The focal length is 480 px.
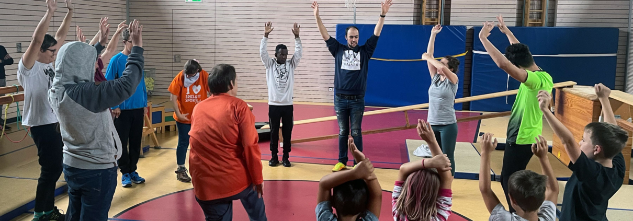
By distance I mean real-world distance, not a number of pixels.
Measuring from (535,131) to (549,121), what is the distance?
1.21 metres

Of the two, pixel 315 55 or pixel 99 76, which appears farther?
pixel 315 55

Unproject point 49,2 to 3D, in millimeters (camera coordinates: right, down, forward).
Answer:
(-2017, -816, 3596)

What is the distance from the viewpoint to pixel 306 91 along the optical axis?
41.6 feet

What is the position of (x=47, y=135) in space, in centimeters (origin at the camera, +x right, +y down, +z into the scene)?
(-226, 21, 399)

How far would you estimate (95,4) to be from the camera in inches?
456

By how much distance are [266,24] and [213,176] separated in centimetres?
324

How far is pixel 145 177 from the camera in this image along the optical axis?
573cm

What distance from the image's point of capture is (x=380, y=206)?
7.63 ft

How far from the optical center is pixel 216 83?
124 inches

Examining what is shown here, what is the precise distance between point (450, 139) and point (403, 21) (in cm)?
763

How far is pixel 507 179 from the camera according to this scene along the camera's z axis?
3768mm

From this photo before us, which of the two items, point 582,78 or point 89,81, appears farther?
point 582,78

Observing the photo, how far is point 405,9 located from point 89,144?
33.2ft

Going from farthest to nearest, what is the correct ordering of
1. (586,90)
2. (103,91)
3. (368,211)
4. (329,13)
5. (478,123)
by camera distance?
(329,13) > (478,123) > (586,90) > (103,91) > (368,211)

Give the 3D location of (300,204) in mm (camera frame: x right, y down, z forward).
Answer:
(-166, 945, 4793)

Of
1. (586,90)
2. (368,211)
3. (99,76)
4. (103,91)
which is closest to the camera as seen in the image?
(368,211)

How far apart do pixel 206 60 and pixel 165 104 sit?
2.06 m

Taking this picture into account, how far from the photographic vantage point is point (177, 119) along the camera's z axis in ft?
17.7

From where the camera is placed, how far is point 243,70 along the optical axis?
1284 centimetres

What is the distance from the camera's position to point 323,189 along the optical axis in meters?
2.34

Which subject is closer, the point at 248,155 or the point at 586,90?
the point at 248,155

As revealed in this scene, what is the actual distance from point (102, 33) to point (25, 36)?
22.6 feet
